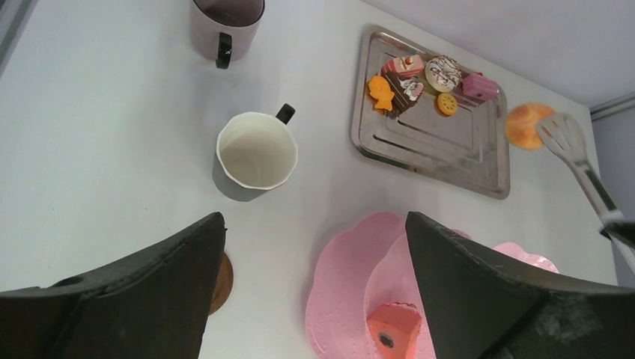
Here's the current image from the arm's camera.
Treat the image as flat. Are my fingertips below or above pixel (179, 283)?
In the image, the fingertips are above pixel (179, 283).
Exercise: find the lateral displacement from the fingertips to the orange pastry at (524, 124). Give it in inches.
Laterally, the orange pastry at (524, 124) lies away from the gripper tips by 11.3 in to the right.
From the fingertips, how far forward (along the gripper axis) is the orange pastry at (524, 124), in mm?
Ignoring sideways offset, the orange pastry at (524, 124) is ahead of the fingertips along the approach axis by 260 mm.
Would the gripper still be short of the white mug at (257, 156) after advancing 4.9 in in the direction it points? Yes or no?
yes
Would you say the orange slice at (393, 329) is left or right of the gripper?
To center on the orange slice at (393, 329), the arm must translate right.
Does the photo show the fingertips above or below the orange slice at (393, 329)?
In the photo, the fingertips are above the orange slice at (393, 329).
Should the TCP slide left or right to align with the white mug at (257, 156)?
To reach the white mug at (257, 156), the hand has to go left.
